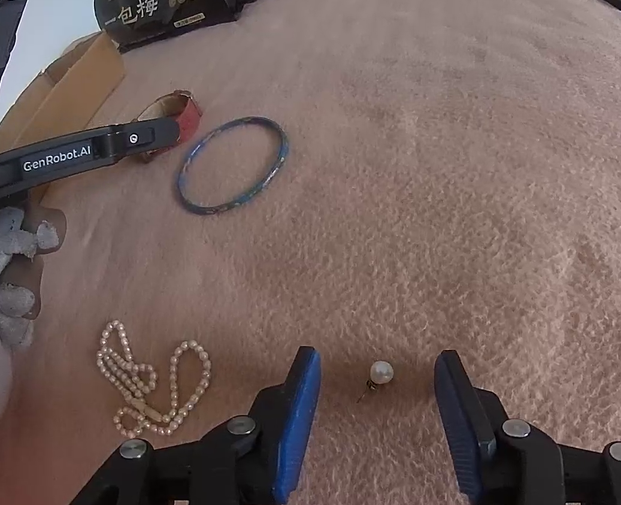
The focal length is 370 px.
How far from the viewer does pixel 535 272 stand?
0.127 m

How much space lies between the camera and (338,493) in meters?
0.112

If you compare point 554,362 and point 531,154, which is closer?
point 554,362

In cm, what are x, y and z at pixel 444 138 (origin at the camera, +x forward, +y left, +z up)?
(17.4, -6.7, 6.0)

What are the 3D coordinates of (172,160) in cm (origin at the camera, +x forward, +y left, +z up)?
(23.2, 9.5, 6.1)

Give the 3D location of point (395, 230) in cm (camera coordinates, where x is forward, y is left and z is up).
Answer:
(15.6, -3.6, 0.9)

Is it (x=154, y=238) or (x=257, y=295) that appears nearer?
(x=257, y=295)

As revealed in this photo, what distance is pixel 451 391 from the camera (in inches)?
3.38

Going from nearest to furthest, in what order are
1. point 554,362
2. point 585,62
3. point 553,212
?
point 554,362
point 553,212
point 585,62

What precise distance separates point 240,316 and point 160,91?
0.253 m

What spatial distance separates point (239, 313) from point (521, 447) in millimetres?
126

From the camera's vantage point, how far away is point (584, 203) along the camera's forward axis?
0.134 metres

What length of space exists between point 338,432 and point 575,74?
0.250 metres

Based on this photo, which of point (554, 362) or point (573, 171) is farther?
point (573, 171)

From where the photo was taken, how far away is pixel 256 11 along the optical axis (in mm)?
351

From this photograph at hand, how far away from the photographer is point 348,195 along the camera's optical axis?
173 millimetres

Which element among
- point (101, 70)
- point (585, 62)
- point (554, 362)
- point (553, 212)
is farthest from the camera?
point (101, 70)

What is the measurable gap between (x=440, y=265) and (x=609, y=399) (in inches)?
3.47

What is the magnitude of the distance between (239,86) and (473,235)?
0.206 m

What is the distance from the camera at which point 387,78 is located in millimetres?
212

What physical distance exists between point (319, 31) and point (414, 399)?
0.945 feet

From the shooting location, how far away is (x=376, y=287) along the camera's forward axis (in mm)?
147

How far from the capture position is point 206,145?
0.227 m
